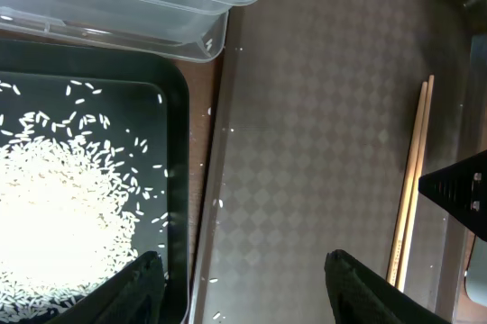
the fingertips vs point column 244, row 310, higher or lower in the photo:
higher
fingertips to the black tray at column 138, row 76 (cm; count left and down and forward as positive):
(7.5, -3.6, 14.6)
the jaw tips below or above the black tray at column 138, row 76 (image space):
below
